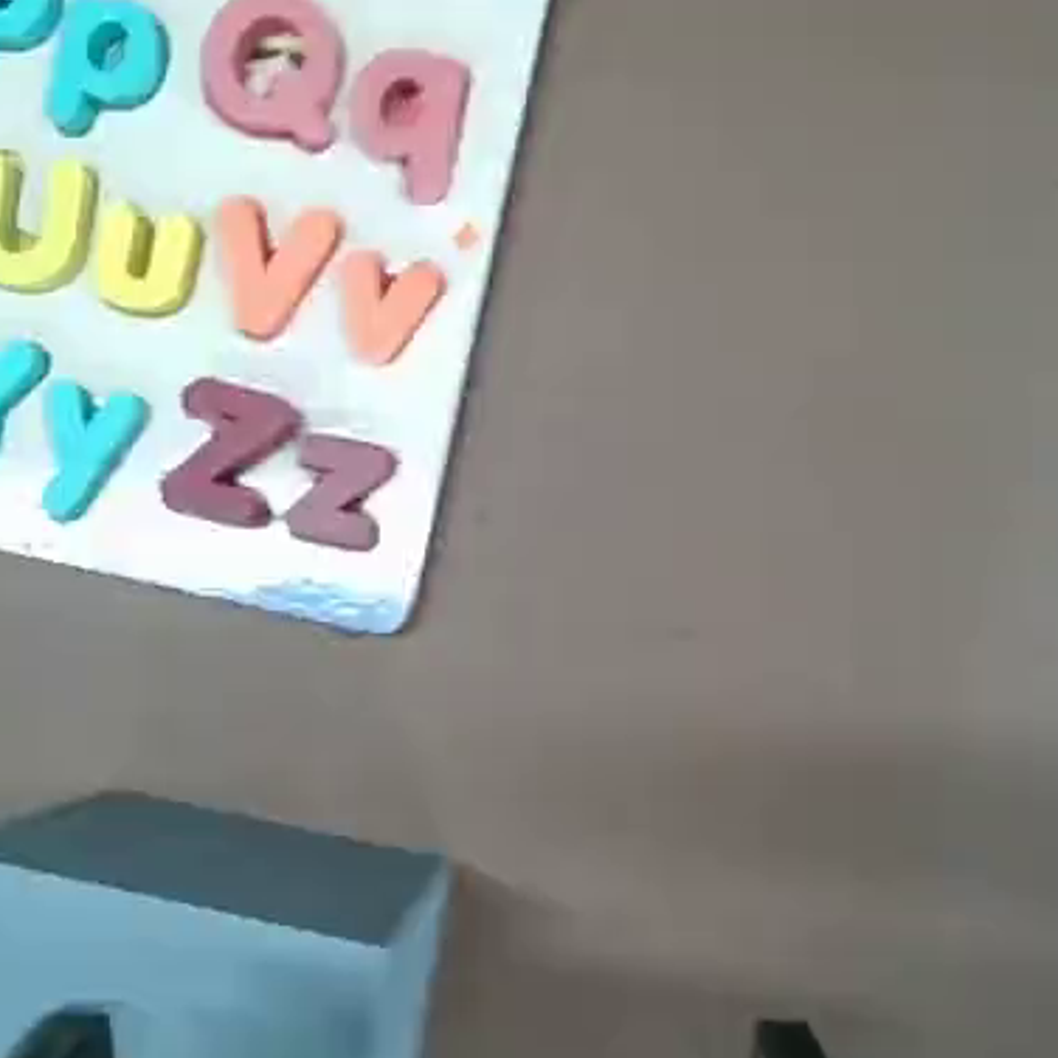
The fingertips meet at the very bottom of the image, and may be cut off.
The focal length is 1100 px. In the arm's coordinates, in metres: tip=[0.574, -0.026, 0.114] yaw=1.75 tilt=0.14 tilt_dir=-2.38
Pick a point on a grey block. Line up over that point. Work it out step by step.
Grey block: pixel (223, 946)
Spot straight below the gripper: (506, 880)
Error right in the picture ≈ -0.044 m
Error up in the picture ≈ 0.003 m
Picture right, in the arm's axes = (cos(yaw), sin(yaw)) = (cos(1.75), sin(1.75)) = (-0.178, 0.984)
Picture up, in the arm's axes = (-sin(yaw), cos(yaw)) = (-0.984, -0.178)
Move = error right · picture right + error up · picture up = -0.044 · (-0.178, 0.984) + 0.003 · (-0.984, -0.178) = (0.005, -0.044) m
New position = tip + move = (0.574, -0.026) + (0.005, -0.044) = (0.579, -0.070) m
Length of the move = √(0.005² + (-0.044)²) = 0.044 m
Lined up before the move (within 0.02 m)? 0.044 ≥ 0.02, so no
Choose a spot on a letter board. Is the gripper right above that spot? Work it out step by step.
Letter board: pixel (12, 305)
Spot straight below the gripper: (506, 880)
Error right in the picture ≈ -0.121 m
Error up in the picture ≈ 0.144 m
Picture right, in the arm's axes = (cos(yaw), sin(yaw)) = (cos(1.75), sin(1.75)) = (-0.178, 0.984)
Picture up, in the arm's axes = (-sin(yaw), cos(yaw)) = (-0.984, -0.178)
Move = error right · picture right + error up · picture up = -0.121 · (-0.178, 0.984) + 0.144 · (-0.984, -0.178) = (-0.120, -0.145) m
New position = tip + move = (0.574, -0.026) + (-0.120, -0.145) = (0.454, -0.171) m
Length of the move = √((-0.120)² + (-0.145)²) = 0.188 m
Lined up (within 0.02 m)? 0.188 ≥ 0.02, so no
